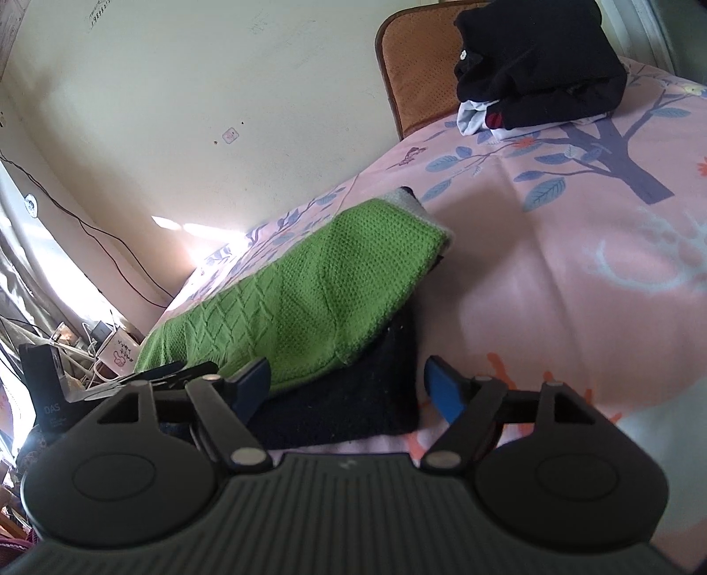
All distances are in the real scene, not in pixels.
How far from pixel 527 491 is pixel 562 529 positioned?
0.01 meters

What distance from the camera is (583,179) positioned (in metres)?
0.20

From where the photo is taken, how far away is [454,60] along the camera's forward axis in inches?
16.48

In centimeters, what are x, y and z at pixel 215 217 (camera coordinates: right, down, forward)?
(-30.7, -16.6, 72.0)

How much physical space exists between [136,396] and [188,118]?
0.68m

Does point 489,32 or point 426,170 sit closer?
point 489,32

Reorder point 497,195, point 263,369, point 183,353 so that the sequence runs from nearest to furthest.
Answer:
1. point 263,369
2. point 497,195
3. point 183,353

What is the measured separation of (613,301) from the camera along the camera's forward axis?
128 millimetres

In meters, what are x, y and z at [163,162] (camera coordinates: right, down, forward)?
(-0.421, -0.288, 0.639)

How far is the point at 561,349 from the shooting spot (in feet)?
0.44

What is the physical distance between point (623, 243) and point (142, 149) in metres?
0.85

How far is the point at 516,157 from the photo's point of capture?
10.88 inches

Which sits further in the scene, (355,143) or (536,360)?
(355,143)

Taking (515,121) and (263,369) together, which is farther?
(515,121)

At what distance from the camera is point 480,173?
29.8 centimetres

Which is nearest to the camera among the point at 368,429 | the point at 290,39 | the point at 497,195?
the point at 368,429

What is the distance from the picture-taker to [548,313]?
15.2 cm

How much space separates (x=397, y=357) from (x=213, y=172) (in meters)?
0.62

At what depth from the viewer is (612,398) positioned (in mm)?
101

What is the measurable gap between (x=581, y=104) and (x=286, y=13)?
1.565ft

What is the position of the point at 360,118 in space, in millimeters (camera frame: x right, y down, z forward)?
(22, -299, 532)

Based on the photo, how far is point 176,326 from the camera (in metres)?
0.37

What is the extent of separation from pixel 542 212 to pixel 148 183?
0.81 metres
